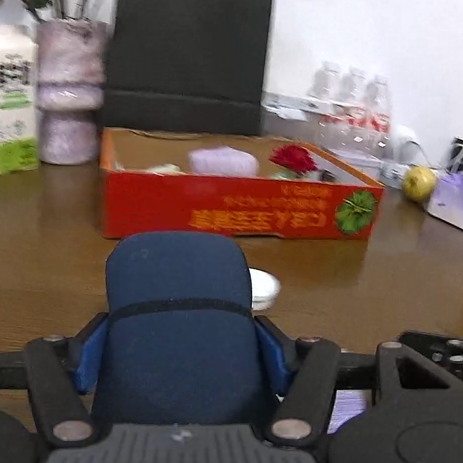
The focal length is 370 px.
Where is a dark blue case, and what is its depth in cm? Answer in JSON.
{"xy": [177, 331], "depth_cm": 12.2}
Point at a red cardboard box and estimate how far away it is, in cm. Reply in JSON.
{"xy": [235, 209], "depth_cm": 37.4}
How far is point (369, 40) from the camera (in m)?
0.626
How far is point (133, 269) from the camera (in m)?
0.147
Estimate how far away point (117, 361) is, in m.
0.118
